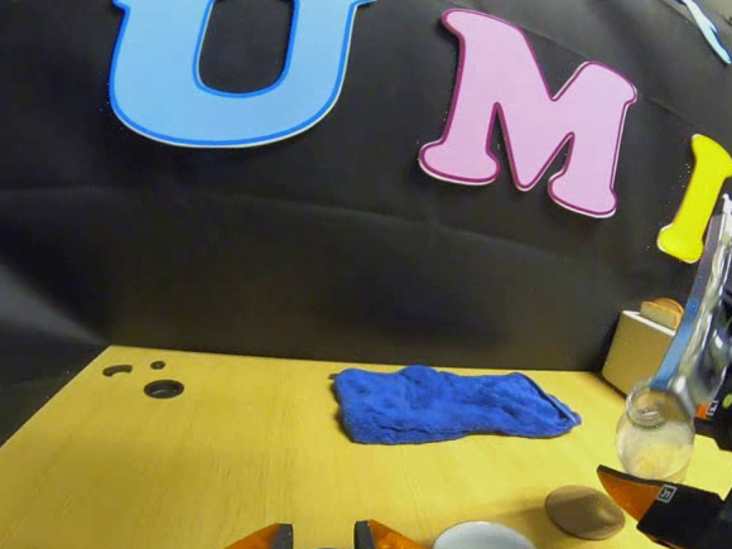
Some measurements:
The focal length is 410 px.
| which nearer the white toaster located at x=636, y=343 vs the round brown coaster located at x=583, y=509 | round brown coaster |
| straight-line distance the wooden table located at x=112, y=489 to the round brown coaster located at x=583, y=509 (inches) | 18.4 |
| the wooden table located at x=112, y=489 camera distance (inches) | 10.4 |
